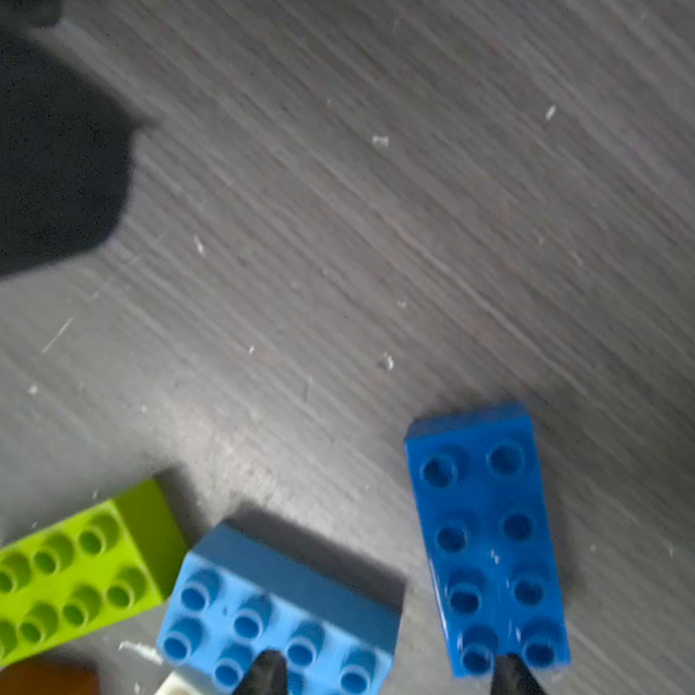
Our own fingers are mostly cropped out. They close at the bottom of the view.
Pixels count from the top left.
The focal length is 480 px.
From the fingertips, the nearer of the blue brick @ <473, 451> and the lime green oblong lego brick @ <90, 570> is the blue brick.
